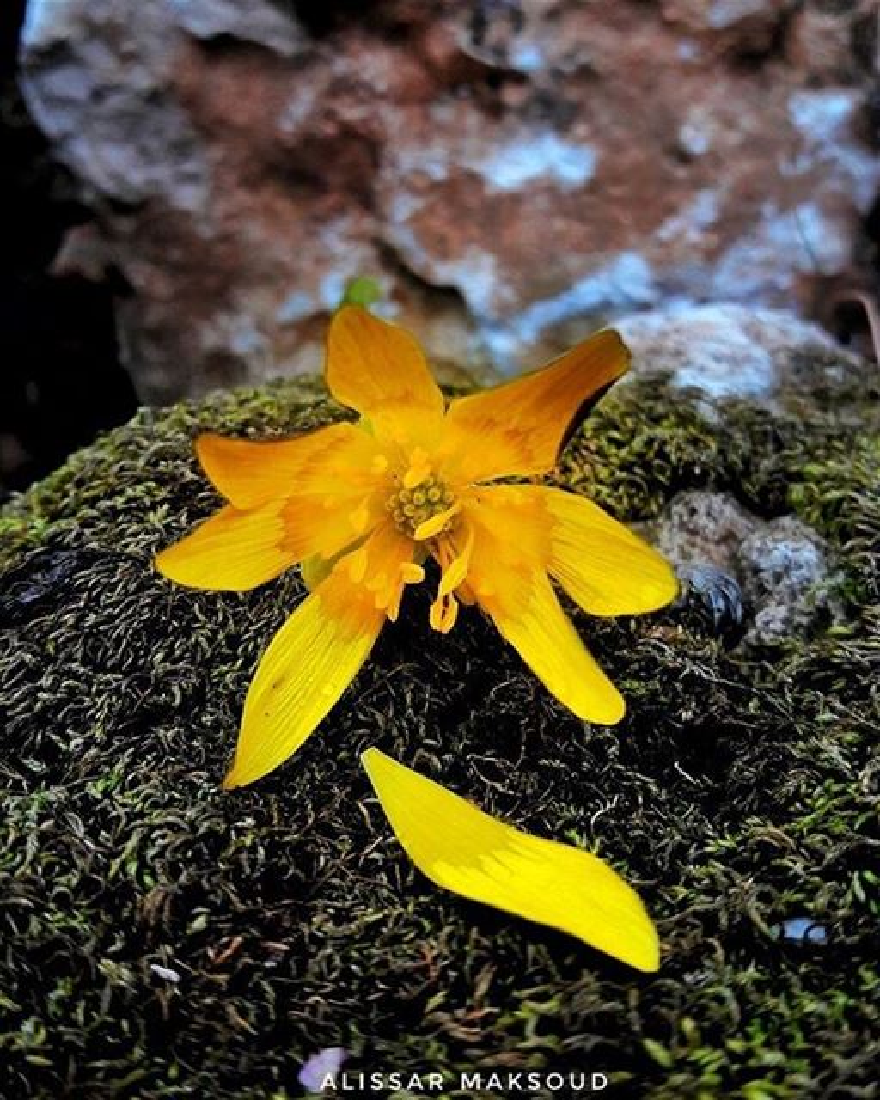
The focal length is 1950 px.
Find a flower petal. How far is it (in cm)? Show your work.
Pixel: (513, 865)
Endpoints: (361, 758), (657, 947)
Span in pixels = sqrt((657 - 361)^2 + (947 - 758)^2) = 351 px
True span: about 2.5 cm
Depth = focal length * true span / span in pixels = 1950 * 2.5 / 351 = 13.9 cm
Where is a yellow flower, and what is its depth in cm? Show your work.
Pixel: (409, 523)
Endpoints: (167, 574), (590, 502)
Span in pixels = sqrt((590 - 167)^2 + (574 - 502)^2) = 429 px
True span: about 3.3 cm
Depth = focal length * true span / span in pixels = 1950 * 3.3 / 429 = 15.0 cm
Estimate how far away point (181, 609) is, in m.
0.160
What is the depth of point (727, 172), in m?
0.228
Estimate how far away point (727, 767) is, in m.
0.151
